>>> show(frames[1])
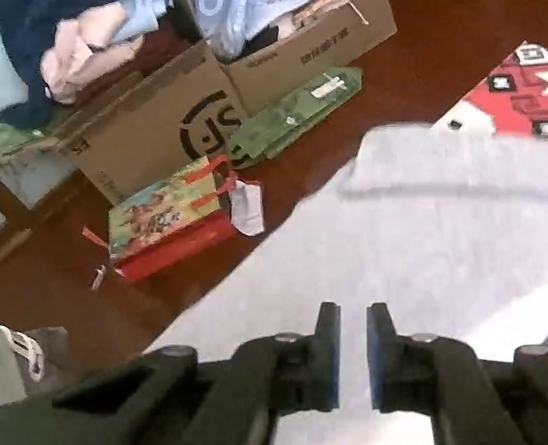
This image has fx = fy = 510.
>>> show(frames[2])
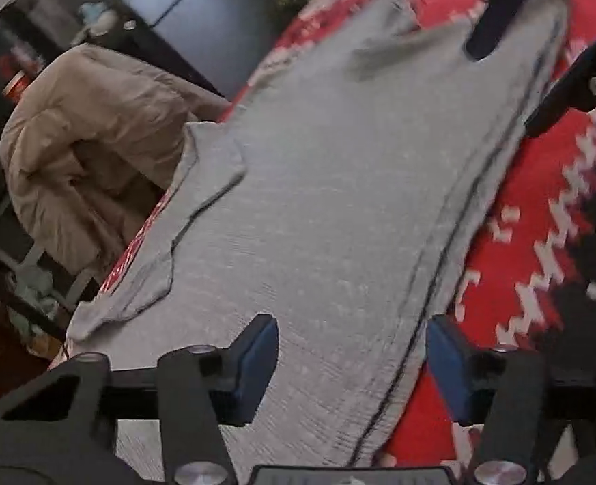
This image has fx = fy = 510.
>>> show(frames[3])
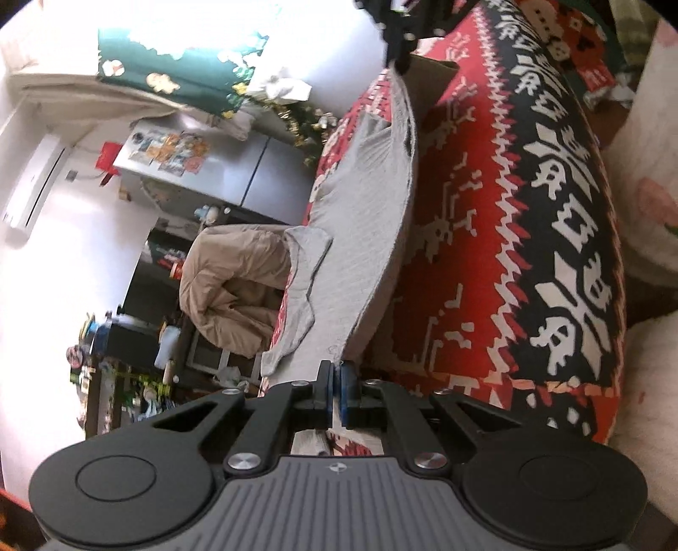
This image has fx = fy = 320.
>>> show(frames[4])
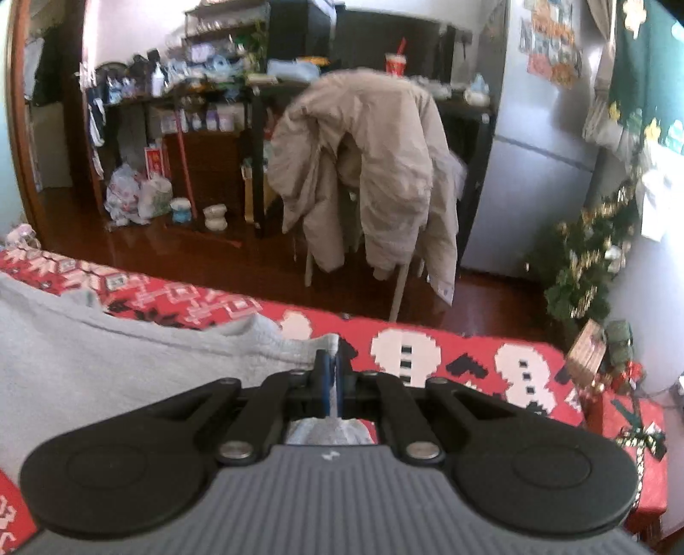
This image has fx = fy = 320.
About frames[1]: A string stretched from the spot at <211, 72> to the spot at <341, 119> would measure 13 inches.
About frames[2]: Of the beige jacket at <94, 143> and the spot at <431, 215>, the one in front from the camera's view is the spot at <431, 215>.
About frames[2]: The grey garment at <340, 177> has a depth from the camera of 12 inches.
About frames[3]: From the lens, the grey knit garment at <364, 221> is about 14 inches away.
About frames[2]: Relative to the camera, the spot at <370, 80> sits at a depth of 14 inches.
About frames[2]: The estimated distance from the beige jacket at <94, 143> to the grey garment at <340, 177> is 36 inches.
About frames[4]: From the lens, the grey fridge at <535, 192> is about 41 inches away.
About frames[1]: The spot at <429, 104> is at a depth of 45 inches.
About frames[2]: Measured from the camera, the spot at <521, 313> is 7 inches away.
